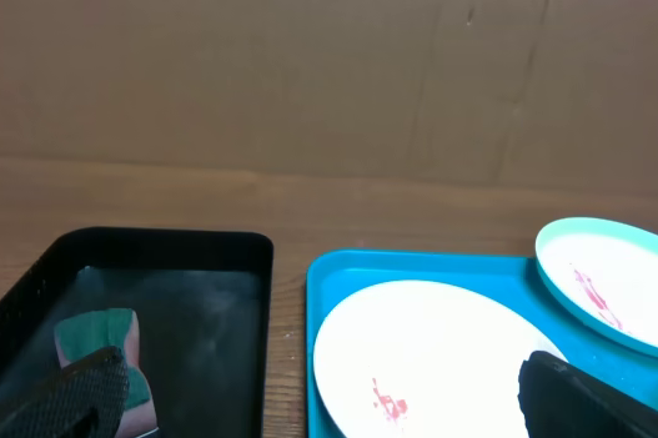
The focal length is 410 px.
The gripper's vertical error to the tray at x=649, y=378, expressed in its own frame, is 17.4 cm down.
